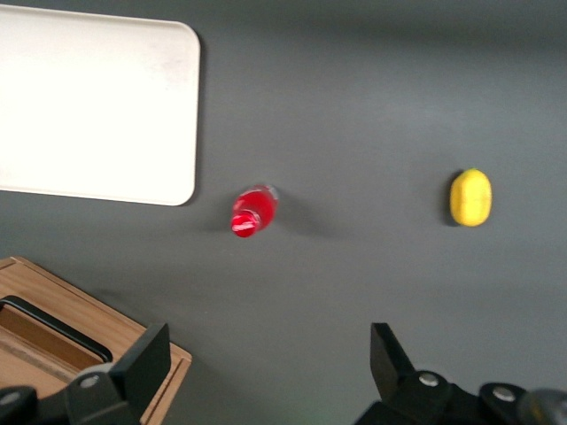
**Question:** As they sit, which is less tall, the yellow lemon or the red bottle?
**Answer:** the yellow lemon

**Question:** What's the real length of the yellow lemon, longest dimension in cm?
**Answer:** 8.5 cm

